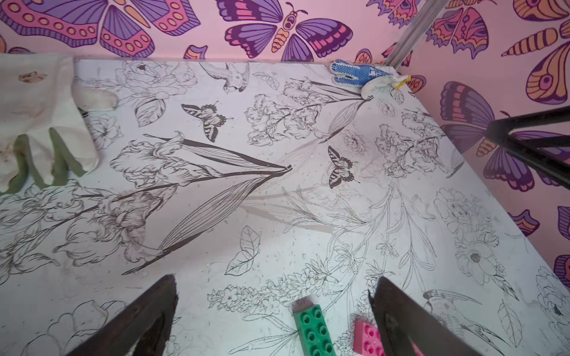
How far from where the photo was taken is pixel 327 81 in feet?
1.681

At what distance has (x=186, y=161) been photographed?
319mm

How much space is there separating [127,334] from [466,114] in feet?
2.375

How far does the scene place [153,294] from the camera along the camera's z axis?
0.264 ft

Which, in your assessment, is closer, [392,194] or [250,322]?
[250,322]

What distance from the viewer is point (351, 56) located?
59.7 centimetres

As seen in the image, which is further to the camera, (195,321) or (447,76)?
(447,76)

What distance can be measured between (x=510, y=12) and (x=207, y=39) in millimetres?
649

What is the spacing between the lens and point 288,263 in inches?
11.19

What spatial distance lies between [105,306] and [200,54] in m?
0.460

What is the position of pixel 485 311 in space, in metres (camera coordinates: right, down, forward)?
(0.336, 0.206, 0.320)

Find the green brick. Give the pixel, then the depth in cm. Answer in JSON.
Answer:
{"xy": [314, 329], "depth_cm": 23.7}

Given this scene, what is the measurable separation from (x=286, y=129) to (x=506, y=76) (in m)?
0.500

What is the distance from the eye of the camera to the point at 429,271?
33.1 centimetres

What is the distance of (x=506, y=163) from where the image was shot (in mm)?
455

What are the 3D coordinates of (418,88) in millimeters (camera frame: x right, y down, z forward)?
(436, -246, 611)

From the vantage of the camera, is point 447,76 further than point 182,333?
Yes

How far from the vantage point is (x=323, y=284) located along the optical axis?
0.925 feet
